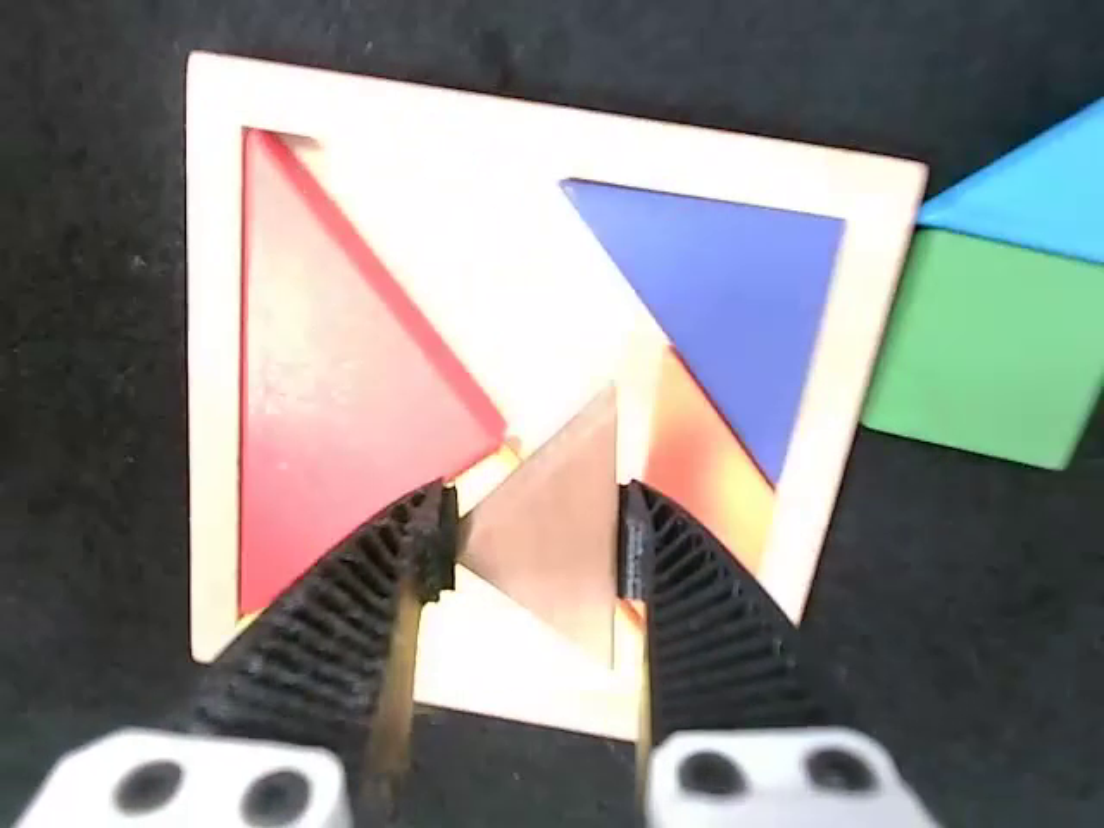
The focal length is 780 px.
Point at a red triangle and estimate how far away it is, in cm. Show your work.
Position in the image: (330, 397)
Edges: (238, 371), (468, 373)
Size in the image = √((468 - 238)² + (373 - 371)²) = 230 px
Actual size ≈ 4.5 cm
Depth = focal length · actual size / size in the image = 780 · 4.5 / 230 = 15.3 cm
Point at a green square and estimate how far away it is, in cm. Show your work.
Position in the image: (975, 354)
Edges: (971, 450), (1017, 248)
Size in the image = √((1017 - 971)² + (450 - 248)²) = 207 px
Actual size ≈ 3.7 cm
Depth = focal length · actual size / size in the image = 780 · 3.7 / 207 = 13.9 cm
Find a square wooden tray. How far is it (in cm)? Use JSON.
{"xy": [518, 121], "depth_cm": 13.4}
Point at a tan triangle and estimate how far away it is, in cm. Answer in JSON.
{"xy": [561, 561], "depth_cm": 12.6}
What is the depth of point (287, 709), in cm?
8.4
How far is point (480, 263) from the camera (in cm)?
14.6
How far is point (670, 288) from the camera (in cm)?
14.0
